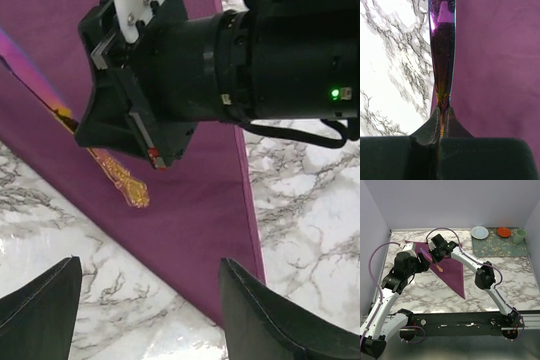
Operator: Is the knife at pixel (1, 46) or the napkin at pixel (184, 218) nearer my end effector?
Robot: knife
